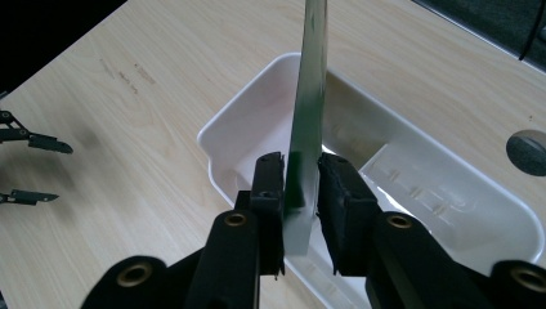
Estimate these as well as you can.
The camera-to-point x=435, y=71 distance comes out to 0.322 m.
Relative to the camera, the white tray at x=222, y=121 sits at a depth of 0.248 m.
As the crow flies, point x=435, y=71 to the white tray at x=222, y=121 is 0.254 m.
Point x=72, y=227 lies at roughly 0.333 m from the camera.
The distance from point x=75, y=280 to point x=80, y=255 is 0.026 m.
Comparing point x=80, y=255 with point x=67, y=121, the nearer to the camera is point x=80, y=255.
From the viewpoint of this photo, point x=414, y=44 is 0.337 m away.
